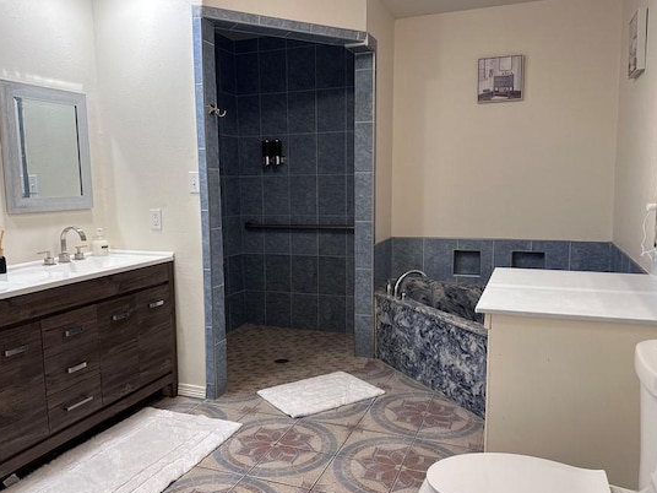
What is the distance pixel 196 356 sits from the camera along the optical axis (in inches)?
120

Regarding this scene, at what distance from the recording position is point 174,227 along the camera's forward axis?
2991 millimetres

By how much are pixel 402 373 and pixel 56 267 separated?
2.09 meters

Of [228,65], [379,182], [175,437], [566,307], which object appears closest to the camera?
[566,307]

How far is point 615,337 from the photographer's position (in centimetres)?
182

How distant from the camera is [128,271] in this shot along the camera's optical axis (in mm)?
2694

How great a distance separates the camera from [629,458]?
1.85 metres

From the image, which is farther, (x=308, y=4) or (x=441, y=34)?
(x=441, y=34)

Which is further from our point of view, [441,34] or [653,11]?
[441,34]

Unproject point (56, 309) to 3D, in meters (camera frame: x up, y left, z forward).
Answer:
(-0.27, 1.16, 2.29)

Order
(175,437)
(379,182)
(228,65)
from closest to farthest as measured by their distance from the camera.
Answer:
(175,437) → (379,182) → (228,65)

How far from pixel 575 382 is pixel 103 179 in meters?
2.62

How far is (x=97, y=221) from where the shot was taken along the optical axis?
3112mm

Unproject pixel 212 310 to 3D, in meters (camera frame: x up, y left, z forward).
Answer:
(-0.36, 0.64, 2.97)

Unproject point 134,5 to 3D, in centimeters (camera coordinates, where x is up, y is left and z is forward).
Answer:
(130, 105, 292)

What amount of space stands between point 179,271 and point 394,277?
5.60 feet

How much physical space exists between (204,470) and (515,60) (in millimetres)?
3165

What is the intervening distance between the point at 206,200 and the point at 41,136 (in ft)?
2.93

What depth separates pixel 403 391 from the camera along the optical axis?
315cm

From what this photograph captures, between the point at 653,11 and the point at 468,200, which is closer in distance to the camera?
the point at 653,11

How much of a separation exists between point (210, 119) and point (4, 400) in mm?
1636

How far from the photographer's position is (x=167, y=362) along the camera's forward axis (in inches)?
118

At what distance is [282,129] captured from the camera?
4.38m
